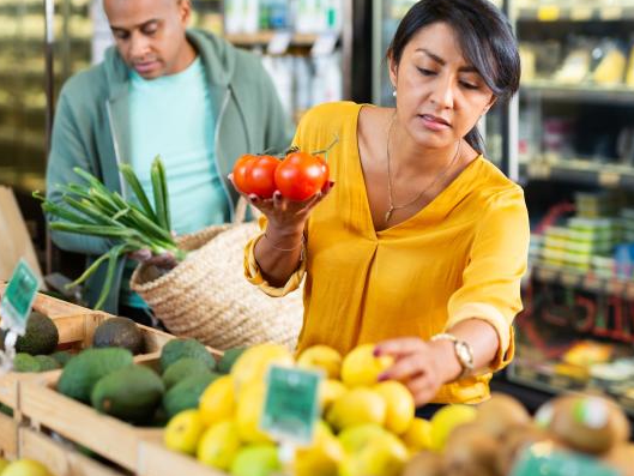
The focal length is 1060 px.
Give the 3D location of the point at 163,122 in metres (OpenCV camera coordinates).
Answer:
(-0.48, -0.36, 3.33)

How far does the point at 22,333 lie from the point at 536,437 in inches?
39.7

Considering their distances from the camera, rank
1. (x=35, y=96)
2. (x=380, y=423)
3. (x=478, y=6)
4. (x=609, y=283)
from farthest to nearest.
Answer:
1. (x=35, y=96)
2. (x=609, y=283)
3. (x=478, y=6)
4. (x=380, y=423)

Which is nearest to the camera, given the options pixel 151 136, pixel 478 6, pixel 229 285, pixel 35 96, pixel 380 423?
pixel 380 423

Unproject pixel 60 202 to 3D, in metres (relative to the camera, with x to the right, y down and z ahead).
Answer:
(-0.77, -0.11, 3.23)

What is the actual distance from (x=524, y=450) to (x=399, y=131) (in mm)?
1086

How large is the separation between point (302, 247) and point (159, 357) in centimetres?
39

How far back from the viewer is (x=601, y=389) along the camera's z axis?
14.1 ft

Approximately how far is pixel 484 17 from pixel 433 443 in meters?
0.84

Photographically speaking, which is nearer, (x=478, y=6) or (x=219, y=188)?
(x=478, y=6)

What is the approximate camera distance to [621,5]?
3.94m

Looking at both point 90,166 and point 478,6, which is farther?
point 90,166

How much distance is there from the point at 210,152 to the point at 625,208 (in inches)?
73.1

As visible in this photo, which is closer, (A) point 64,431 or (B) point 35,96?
(A) point 64,431

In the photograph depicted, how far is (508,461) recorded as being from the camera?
1192 millimetres

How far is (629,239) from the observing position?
13.8 ft

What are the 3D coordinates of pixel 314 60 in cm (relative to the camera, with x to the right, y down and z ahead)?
(-1, -86, 515)

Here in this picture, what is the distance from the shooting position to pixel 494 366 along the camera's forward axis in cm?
182

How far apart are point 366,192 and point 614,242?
2.43 meters

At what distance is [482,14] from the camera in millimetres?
1918

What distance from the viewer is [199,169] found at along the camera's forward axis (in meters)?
3.32

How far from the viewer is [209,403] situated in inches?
58.0

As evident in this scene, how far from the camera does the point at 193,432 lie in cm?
143
